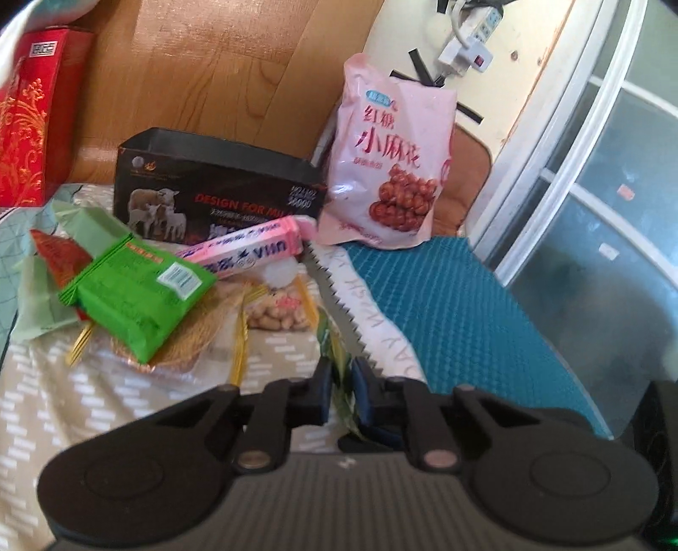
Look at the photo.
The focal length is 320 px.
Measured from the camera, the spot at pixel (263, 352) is 8.2 inches away.
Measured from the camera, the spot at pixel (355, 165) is 13.5 inches away.
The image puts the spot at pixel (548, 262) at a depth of 20.9 inches.
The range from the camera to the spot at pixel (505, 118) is 21.1 inches.
